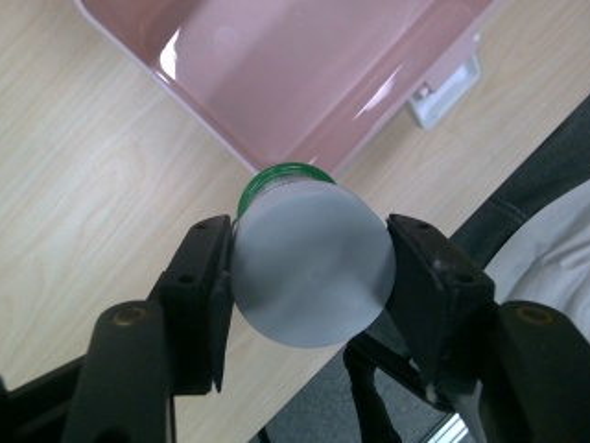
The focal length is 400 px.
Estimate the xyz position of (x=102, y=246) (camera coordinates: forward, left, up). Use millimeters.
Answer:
(317, 157, -20)

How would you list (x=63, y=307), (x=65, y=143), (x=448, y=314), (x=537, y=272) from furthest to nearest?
(x=537, y=272) → (x=63, y=307) → (x=65, y=143) → (x=448, y=314)

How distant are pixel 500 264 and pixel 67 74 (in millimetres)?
438

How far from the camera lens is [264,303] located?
9.6 centimetres

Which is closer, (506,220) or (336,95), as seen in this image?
(336,95)

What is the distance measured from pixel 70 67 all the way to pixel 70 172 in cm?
7.8

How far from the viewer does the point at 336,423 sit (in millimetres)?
1093

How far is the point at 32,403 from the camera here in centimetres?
6.0

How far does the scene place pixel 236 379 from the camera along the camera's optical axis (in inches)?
14.51

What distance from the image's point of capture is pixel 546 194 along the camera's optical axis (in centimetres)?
45.4

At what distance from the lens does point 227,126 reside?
1.025 ft

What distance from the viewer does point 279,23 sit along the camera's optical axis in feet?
0.992

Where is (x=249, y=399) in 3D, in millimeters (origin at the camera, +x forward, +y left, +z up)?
(376, 43, -168)

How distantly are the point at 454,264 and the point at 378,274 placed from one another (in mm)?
20

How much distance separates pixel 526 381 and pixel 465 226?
411 mm

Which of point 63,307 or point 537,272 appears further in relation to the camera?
point 537,272

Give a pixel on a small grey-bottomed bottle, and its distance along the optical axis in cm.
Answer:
[314,268], 9.5 cm

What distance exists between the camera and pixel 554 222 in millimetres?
435
